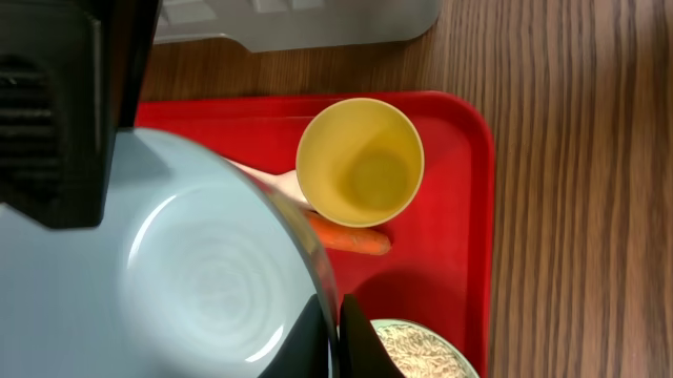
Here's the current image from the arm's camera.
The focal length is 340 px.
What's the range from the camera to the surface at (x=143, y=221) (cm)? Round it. about 12 cm
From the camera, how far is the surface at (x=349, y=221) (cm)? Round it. about 20 cm
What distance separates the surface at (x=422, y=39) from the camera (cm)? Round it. about 28 cm
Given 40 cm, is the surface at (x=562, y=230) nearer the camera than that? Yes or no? yes
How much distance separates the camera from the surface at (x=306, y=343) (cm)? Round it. about 7 cm
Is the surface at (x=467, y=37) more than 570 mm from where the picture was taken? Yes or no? no
